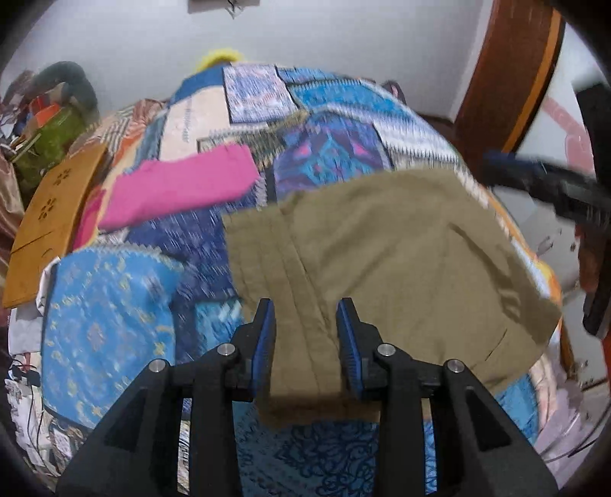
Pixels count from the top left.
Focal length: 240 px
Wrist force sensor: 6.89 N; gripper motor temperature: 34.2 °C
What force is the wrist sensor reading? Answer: 6.89 N
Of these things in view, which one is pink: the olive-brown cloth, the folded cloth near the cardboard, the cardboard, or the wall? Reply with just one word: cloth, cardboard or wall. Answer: Cloth
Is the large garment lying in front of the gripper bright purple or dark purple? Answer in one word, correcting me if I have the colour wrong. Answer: Olive
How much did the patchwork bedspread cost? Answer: I can't tell the bedspread's price from a photo.
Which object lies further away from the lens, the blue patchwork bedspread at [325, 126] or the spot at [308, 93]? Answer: the spot at [308, 93]
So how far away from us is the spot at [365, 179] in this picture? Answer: 26.7 centimetres
